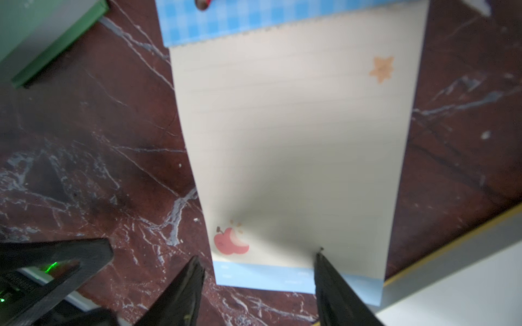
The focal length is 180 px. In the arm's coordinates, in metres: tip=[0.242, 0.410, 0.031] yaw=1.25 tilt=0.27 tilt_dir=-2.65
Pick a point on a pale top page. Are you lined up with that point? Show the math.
Pale top page: at (294, 97)
Where the gripper would land: (261, 250)
Offset right in the image ≈ 0.015 m
Offset up in the image ≈ 0.077 m
Image right, in the arm's axes = (cos(yaw), sin(yaw)) = (cos(1.25), sin(1.25)) = (0.315, 0.949)
Image up, in the arm's axes = (-sin(yaw), cos(yaw)) = (-0.949, 0.315)
Move = offset right × image right + offset up × image up = 0.015 × (0.315, 0.949) + 0.077 × (-0.949, 0.315) = (-0.068, 0.038) m
Goal = tip + move = (0.242, 0.410) + (-0.068, 0.038) = (0.174, 0.448) m
Distance to move = √((-0.068)² + 0.038²) = 0.078 m
Lined up (within 0.02 m)? 0.078 ≥ 0.02, so no
